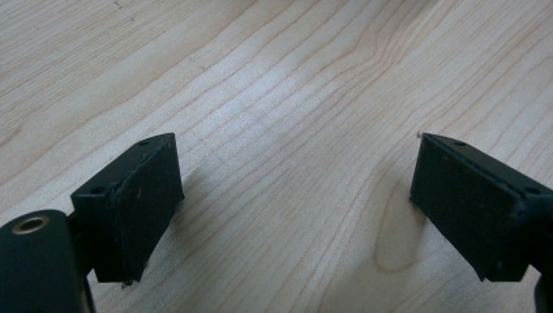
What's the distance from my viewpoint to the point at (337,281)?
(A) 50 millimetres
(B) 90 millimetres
(B) 90 millimetres
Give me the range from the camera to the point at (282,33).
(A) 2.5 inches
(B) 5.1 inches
(B) 5.1 inches
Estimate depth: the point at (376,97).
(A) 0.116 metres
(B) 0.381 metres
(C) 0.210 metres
(A) 0.116 metres
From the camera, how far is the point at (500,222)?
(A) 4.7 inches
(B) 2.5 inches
(B) 2.5 inches
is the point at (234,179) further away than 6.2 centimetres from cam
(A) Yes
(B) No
(A) Yes
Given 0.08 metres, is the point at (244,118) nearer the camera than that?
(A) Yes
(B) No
(B) No
